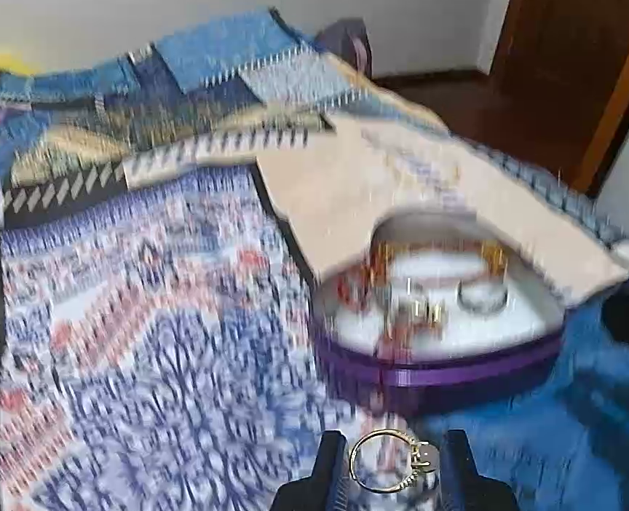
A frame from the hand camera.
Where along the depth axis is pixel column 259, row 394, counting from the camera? 169 mm
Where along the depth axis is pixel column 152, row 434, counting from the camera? 152 mm
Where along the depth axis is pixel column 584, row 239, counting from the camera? 237 mm
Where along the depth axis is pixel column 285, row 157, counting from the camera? 295 mm
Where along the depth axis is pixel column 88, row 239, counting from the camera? 230 mm
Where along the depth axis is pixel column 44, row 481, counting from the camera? 129 mm
